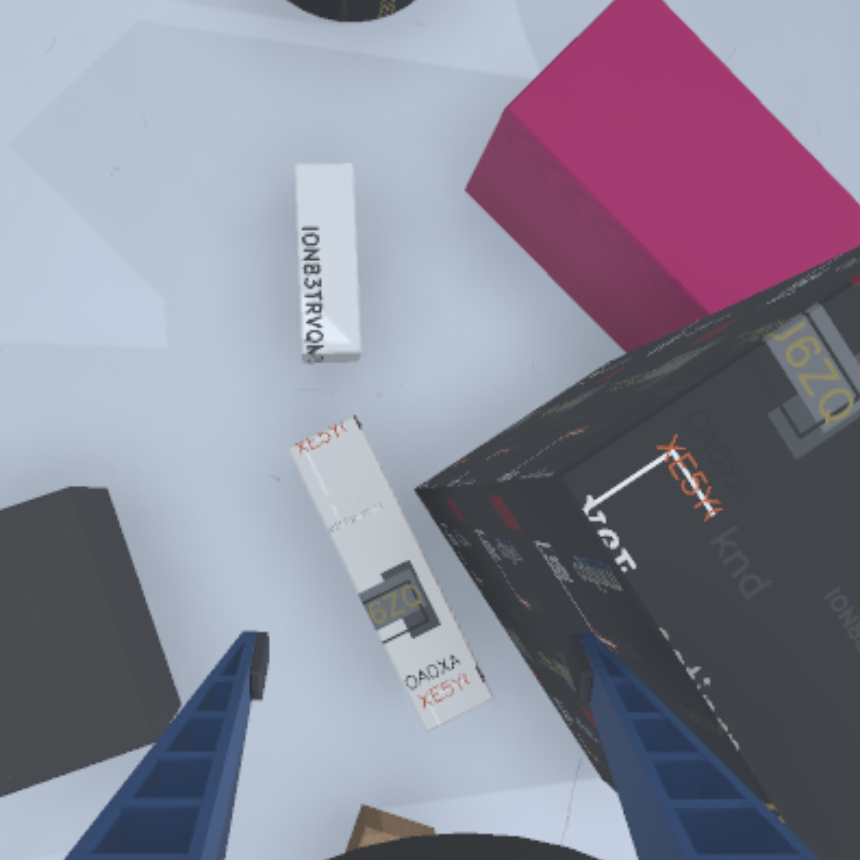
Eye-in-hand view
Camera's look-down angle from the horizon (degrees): 82 deg
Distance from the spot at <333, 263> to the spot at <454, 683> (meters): 0.16 m
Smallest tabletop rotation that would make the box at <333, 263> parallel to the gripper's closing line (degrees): 87 deg
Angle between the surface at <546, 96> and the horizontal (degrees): 0 deg
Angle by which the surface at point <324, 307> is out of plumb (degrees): 90 deg
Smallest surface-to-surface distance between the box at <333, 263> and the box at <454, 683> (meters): 0.03 m
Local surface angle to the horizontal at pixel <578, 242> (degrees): 90 deg
